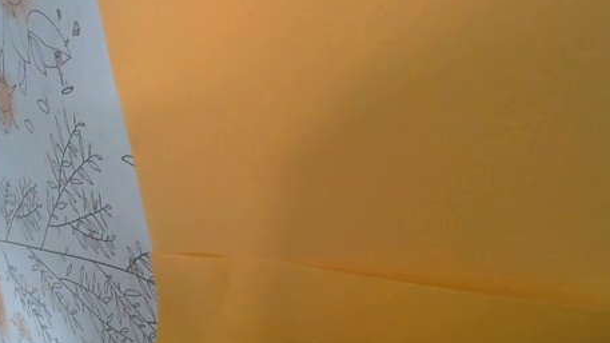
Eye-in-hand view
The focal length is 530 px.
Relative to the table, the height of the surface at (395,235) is 0.0 cm.
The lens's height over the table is 5.7 cm.
